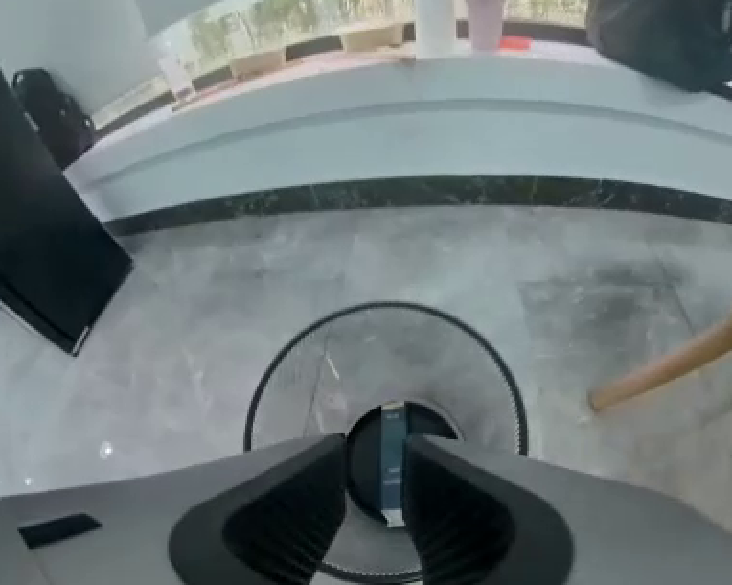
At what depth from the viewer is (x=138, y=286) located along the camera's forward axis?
83.4 cm

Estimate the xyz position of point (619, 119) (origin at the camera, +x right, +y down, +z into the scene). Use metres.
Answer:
(0.574, -0.399, 0.471)

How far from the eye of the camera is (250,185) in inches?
32.14

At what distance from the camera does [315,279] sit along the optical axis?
0.70 m

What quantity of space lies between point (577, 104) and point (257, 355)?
0.88 metres

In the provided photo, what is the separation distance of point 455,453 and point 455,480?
12 mm

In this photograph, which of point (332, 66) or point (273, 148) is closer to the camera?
point (332, 66)

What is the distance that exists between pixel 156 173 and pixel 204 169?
0.653 ft

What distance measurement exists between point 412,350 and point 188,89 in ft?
3.25

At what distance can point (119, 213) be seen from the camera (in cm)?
97.5

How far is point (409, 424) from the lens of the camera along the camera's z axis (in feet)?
1.44

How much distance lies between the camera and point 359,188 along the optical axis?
784mm

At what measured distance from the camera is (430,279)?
0.64 m

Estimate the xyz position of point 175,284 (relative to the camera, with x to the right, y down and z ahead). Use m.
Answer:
(-0.578, -0.025, 0.798)

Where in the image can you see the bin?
(284, 382)

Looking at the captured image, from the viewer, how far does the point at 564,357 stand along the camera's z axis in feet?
1.52

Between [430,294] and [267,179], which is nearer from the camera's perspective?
[430,294]

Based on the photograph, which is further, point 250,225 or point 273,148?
point 250,225
